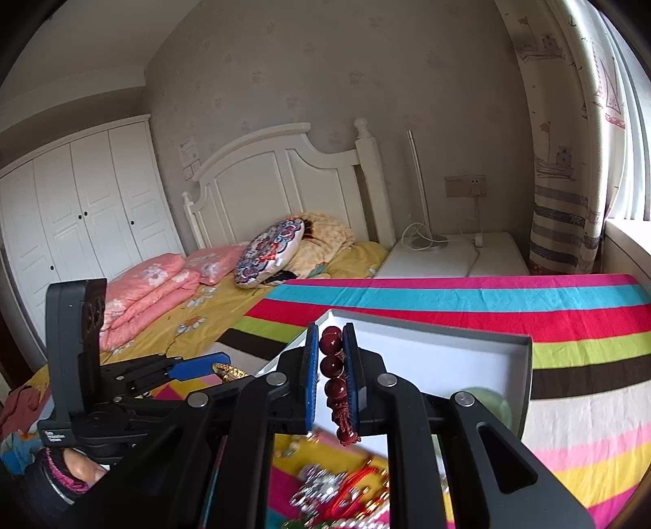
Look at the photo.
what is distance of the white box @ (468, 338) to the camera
Roughly 25.7 cm.
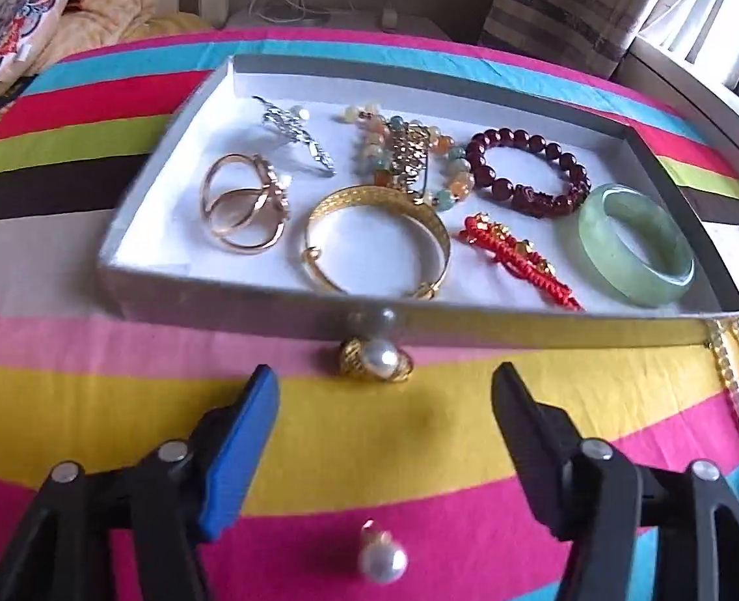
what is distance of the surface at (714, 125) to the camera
Roughly 37.3 cm.
